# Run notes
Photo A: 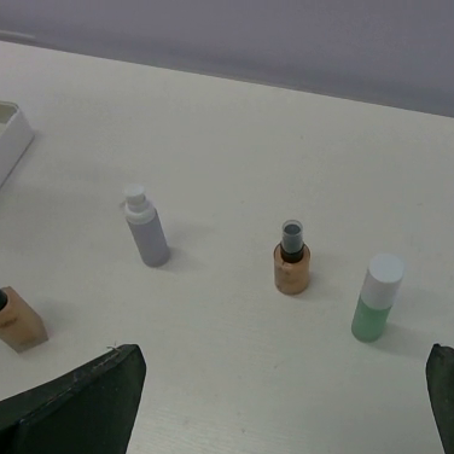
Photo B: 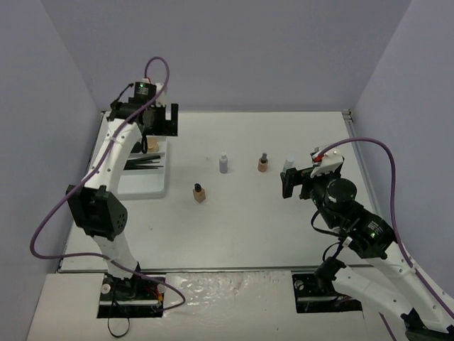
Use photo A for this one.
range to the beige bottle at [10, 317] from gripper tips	36.7 centimeters
